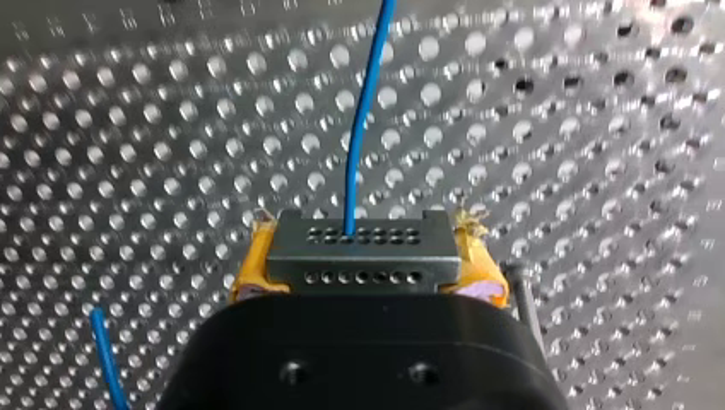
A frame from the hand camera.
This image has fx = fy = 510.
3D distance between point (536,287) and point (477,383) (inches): 8.3
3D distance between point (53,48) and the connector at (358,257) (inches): 9.0
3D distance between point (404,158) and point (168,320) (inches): 7.2
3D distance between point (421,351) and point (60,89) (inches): 10.5
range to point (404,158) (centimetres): 24.8
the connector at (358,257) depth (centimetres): 11.2
